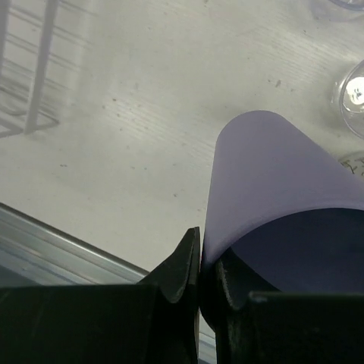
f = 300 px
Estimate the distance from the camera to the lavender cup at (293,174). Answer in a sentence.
In this image, the depth of the lavender cup at (293,174) is roughly 10.7 centimeters.
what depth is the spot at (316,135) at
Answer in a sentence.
Relative to the camera, the spot at (316,135) sits at a depth of 28.3 centimeters.
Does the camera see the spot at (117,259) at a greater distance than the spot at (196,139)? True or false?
True.
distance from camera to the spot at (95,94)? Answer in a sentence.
The distance between the lens and the spot at (95,94) is 32.6 centimeters.
